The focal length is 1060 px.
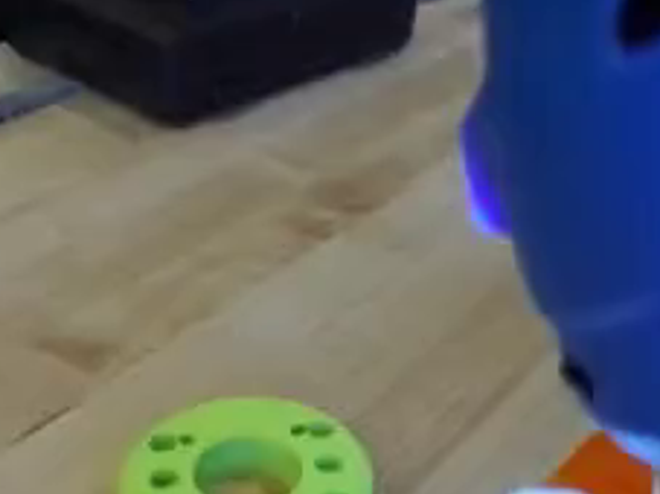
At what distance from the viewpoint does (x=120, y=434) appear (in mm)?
425

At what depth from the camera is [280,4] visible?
69.0 centimetres

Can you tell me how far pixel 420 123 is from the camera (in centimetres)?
69.0

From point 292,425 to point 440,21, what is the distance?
20.59 inches

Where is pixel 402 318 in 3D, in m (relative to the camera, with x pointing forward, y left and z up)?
(0.502, -0.035, -0.034)

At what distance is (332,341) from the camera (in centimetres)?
48.4

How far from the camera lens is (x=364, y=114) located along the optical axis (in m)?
0.699

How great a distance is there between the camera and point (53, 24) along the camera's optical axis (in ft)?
2.295

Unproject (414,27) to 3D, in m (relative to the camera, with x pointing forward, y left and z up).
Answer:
(0.843, -0.068, 0.169)

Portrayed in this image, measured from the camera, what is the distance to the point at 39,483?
401mm

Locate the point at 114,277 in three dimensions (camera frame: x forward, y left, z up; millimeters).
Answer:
(523, 101, -16)

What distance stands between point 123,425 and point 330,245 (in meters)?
0.167

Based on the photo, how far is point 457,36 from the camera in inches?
32.75

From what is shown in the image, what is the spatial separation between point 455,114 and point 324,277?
224 millimetres

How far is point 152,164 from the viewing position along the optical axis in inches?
24.61

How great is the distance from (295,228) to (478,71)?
0.883 ft
